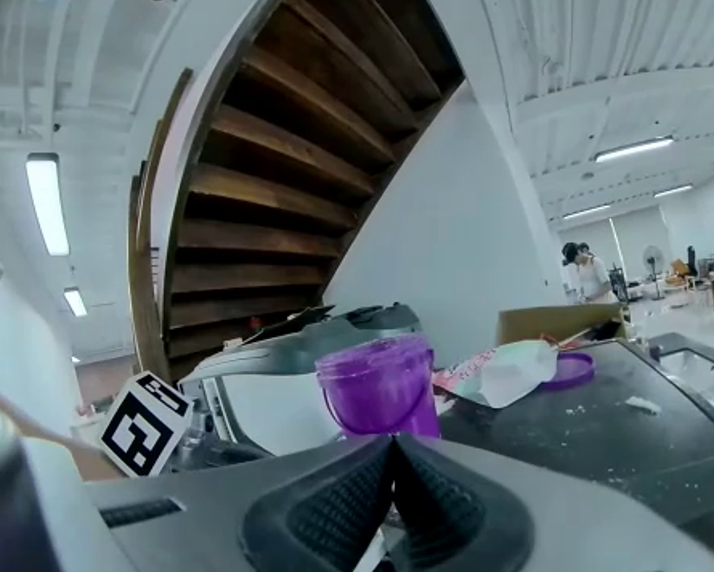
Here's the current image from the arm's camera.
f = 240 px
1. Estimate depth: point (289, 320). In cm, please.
79.3cm
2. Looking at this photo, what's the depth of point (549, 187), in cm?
296.7cm
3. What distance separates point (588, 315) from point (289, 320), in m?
1.184m
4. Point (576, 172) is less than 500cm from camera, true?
yes
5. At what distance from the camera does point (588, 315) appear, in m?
0.728m
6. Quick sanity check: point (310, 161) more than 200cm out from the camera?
no
